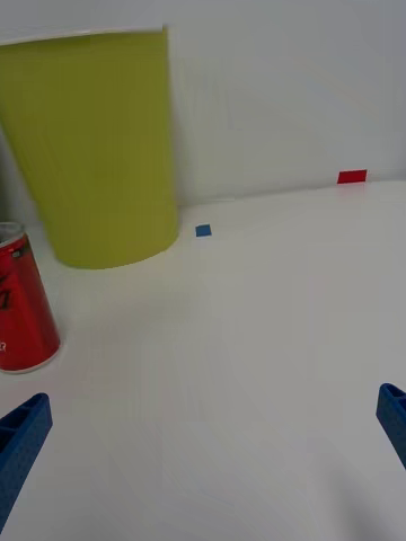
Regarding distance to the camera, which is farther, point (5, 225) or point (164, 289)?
point (164, 289)

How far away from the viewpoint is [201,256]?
49.6cm

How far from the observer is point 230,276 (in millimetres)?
444

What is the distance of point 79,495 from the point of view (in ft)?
0.78

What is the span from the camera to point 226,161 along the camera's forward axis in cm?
63.8

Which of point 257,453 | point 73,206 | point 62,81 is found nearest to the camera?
point 257,453

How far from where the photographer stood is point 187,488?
0.772 feet

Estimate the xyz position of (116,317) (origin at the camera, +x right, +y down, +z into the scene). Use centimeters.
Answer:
(-7.7, 4.2, 40.0)

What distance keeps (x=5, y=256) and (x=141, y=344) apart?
12.2cm

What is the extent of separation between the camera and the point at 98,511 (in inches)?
9.03

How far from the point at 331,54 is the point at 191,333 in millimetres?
442

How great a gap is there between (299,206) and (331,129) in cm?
13.0

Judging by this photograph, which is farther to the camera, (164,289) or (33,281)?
(164,289)

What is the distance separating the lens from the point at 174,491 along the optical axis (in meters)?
0.23

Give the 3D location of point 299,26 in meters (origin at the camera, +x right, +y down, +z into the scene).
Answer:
(0.124, -0.314, 0.563)

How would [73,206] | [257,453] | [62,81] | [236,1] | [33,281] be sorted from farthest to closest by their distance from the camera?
[236,1], [73,206], [62,81], [33,281], [257,453]

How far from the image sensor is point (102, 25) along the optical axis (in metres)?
0.54

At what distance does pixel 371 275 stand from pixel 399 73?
0.35m

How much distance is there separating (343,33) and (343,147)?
150mm

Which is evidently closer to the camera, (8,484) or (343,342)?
(8,484)

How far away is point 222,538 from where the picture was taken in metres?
0.21

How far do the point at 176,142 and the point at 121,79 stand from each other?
0.21 metres

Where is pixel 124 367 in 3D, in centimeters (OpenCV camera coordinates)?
(-5.9, 7.3, 33.3)
